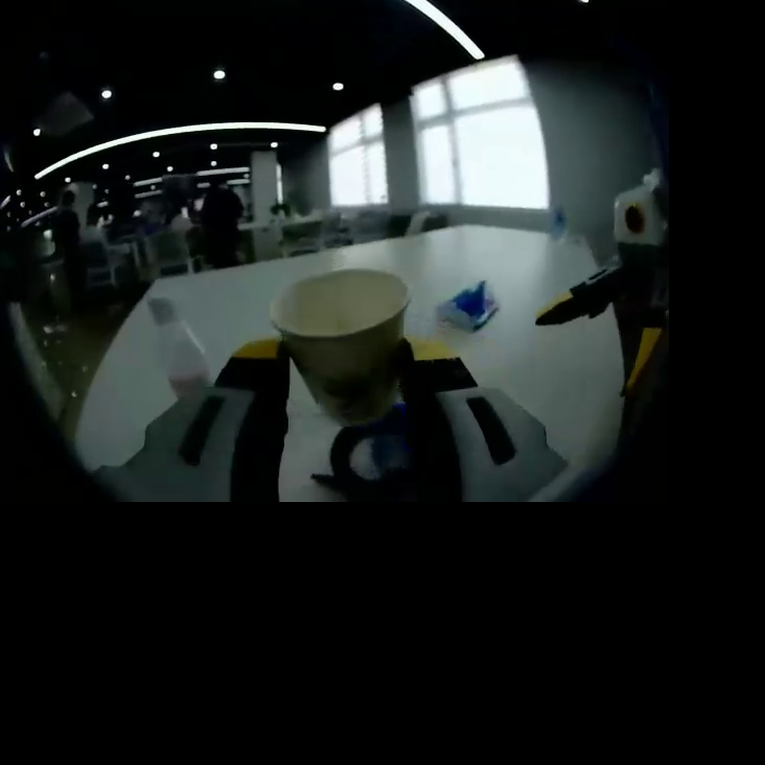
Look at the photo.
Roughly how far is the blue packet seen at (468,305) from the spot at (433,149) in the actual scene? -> Roughly 2.69 metres.
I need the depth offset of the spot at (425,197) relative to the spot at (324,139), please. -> Roughly -1.75 metres.
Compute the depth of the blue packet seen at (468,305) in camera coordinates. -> Roughly 0.38 metres.
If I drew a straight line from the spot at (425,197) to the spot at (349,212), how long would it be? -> Roughly 1.07 metres.
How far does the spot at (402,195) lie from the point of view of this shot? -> Roughly 3.07 metres.
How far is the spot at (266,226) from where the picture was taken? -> Roughly 2.99 metres.
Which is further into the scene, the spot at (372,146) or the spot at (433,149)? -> The spot at (372,146).
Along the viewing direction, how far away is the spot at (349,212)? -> Roughly 3.12 metres.
